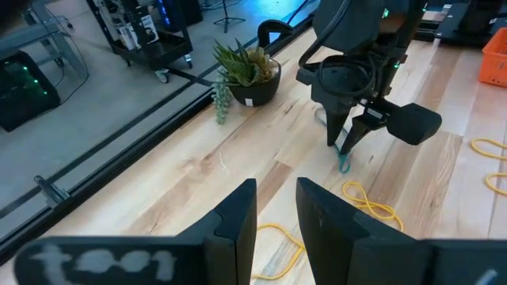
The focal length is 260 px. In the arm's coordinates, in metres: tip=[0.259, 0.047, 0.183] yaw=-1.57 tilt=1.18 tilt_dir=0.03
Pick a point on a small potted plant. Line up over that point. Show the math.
Small potted plant: at (247, 82)
Going straight down, the gripper lands: below the picture
Offset right in the picture: about -0.031 m
Offset up in the picture: about 0.312 m
Picture right, in the arm's axes = (cos(yaw), sin(yaw)) = (cos(-1.57), sin(-1.57)) = (0.001, -1.000)
Picture up, in the arm's axes = (-sin(yaw), cos(yaw)) = (1.000, 0.001)
Move = offset right * picture right + offset up * picture up = -0.031 * (0.001, -1.000) + 0.312 * (1.000, 0.001) = (0.312, 0.031) m
New position = tip + move = (0.259, 0.047) + (0.312, 0.031) = (0.571, 0.078) m
Length of the move = sqrt(0.312^2 + 0.031^2) = 0.314 m
Lined up before the move (within 0.02 m)? 0.314 >= 0.02, so no
